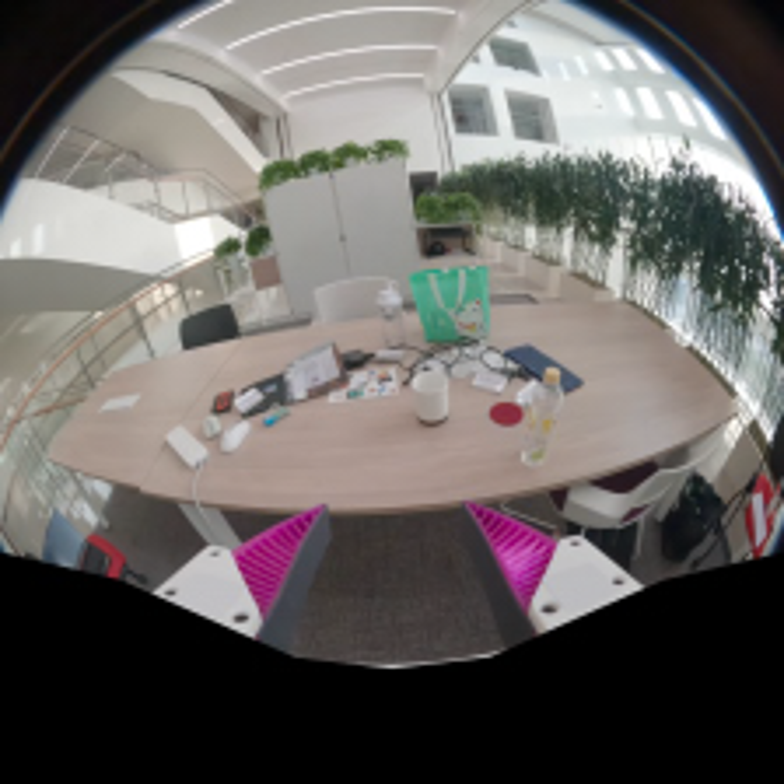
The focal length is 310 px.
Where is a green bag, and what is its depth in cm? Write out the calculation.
Pixel: (449, 306)
Opposite edges: (414, 304), (488, 304)
Apparent size = 488 − 414 = 74 px
Actual size ≈ 25.6 cm
Depth = focal length × actual size ÷ apparent size = 310 × 25.6 ÷ 74 = 107.2 cm
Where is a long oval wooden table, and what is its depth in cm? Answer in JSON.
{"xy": [211, 393], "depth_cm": 104.2}
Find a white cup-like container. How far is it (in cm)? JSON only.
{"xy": [435, 397], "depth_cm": 70.7}
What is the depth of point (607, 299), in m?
2.38
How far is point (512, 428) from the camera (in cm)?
69.8
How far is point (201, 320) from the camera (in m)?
1.72
